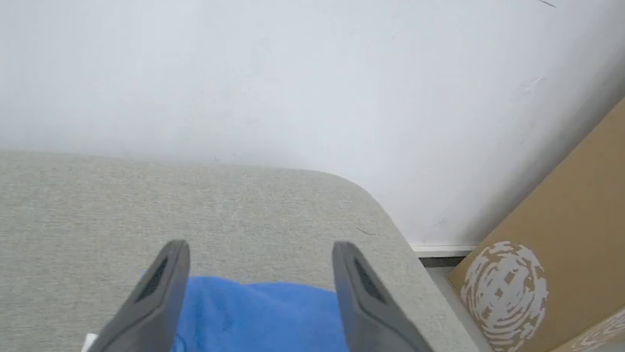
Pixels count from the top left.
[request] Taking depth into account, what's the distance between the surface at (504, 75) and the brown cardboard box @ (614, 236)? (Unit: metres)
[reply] approx. 0.305 metres
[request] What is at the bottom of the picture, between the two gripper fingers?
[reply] It is a bright blue item that looks like fabric.
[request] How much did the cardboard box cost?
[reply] Can't tell from the photo.
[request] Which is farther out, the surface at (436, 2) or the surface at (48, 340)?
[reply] the surface at (436, 2)
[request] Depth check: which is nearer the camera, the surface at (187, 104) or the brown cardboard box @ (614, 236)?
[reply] the surface at (187, 104)
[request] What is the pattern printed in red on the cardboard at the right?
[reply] The printed pattern is white, not red.
